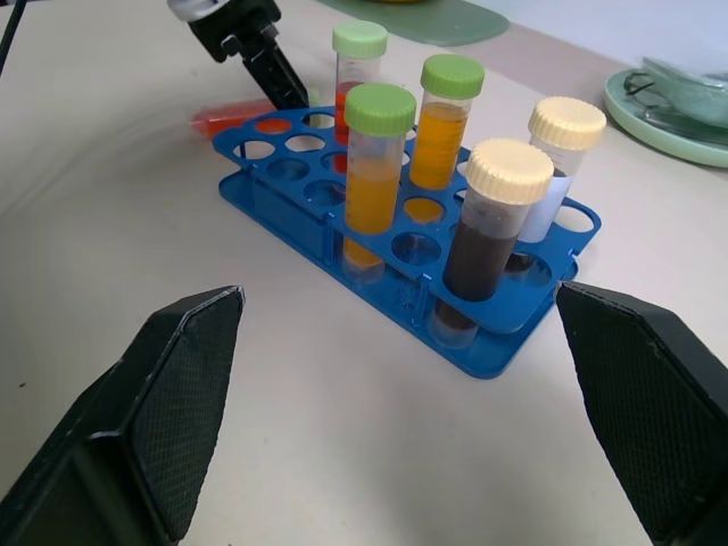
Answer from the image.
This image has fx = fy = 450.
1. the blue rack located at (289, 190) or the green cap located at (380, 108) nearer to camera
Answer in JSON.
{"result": "green cap"}
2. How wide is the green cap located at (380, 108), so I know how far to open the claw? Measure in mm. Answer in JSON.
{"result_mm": 33}
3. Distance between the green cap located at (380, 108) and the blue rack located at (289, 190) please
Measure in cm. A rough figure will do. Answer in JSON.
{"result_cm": 9}
